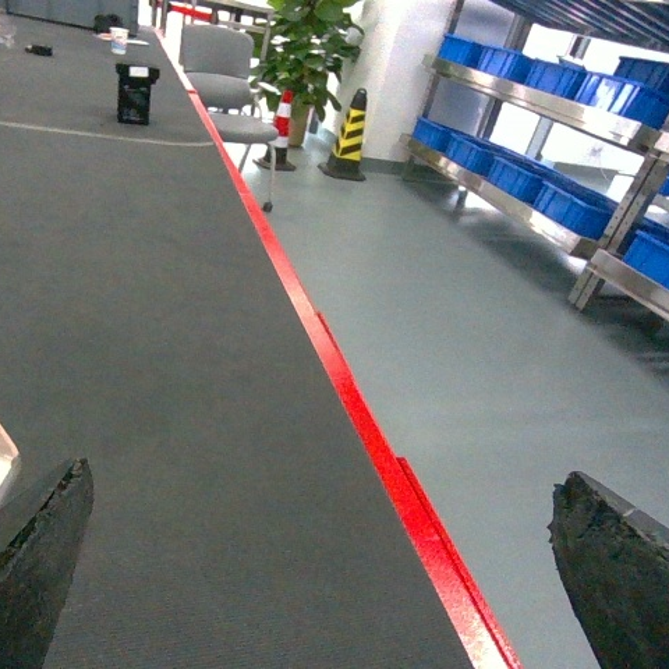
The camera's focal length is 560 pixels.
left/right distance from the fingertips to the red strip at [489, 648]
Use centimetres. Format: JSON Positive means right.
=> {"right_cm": 14.2}
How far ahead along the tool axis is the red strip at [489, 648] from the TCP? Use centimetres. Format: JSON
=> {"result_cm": 15.8}
